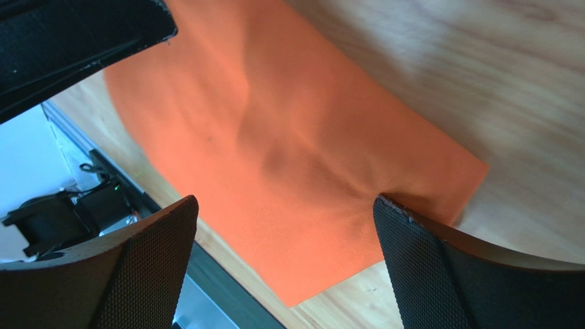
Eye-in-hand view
Prompt: What is the distance between the camera and the orange cloth seen at (x=273, y=133)?
Response: 181 millimeters

Prompt: Compute the lateral displacement of the orange cloth seen at (x=273, y=133) from the center of the fingertips.
Response: 9 millimeters to the left

